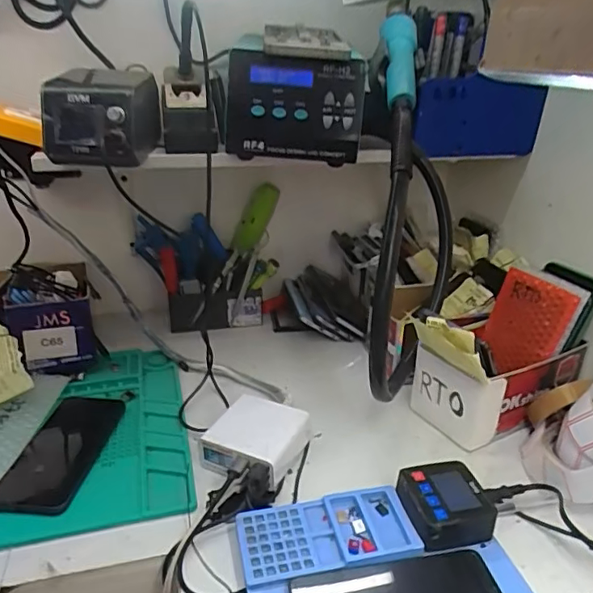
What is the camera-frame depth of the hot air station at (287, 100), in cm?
61.9
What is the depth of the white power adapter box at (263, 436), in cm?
55.2
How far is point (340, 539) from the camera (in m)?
0.45
